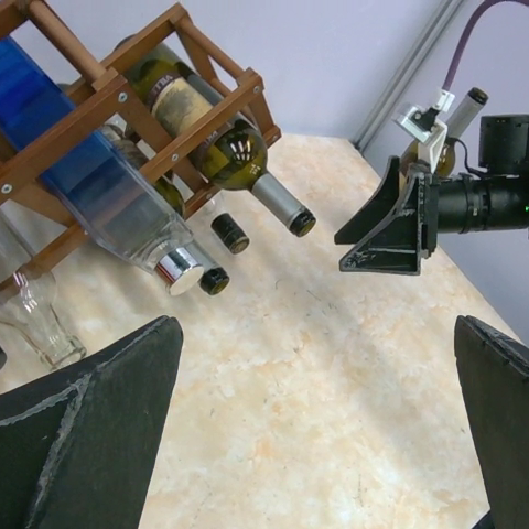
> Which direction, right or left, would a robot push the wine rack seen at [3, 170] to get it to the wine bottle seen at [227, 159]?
right
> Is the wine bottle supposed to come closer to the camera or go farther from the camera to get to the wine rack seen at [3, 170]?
closer
